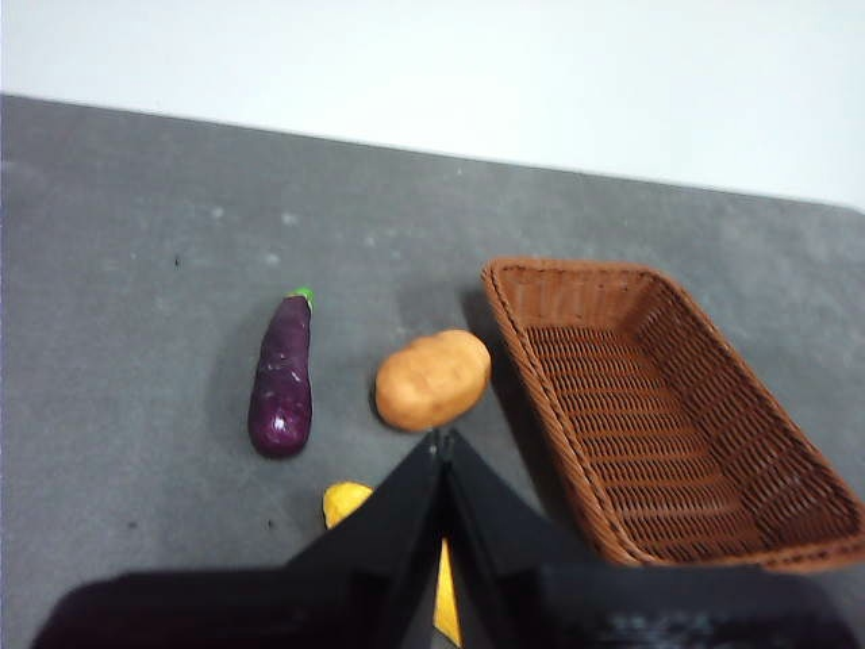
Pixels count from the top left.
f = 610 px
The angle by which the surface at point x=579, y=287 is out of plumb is 11°.
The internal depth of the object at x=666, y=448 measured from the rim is 6 centimeters.
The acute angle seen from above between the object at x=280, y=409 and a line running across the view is 83°.
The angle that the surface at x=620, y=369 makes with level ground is 2°.
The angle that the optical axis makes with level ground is 39°.
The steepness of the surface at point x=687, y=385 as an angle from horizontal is 73°.
